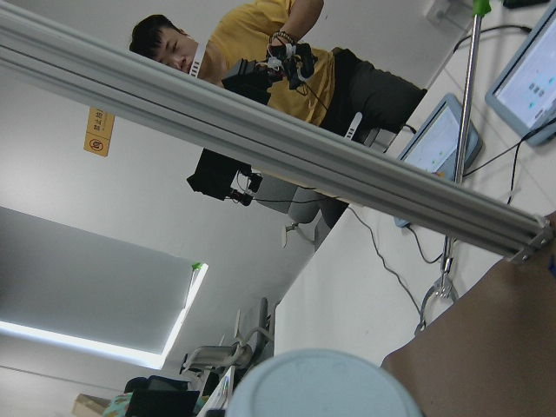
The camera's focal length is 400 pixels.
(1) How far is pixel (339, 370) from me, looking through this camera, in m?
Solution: Around 0.172 metres.
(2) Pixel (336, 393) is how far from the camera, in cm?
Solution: Around 16.2 centimetres.
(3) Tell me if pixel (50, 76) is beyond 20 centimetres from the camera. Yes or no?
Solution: Yes.
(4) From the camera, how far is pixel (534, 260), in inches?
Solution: Around 21.3 inches.
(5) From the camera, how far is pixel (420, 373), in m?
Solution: Around 0.679 metres.
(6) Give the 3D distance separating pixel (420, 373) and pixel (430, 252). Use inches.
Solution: Around 12.6 inches.
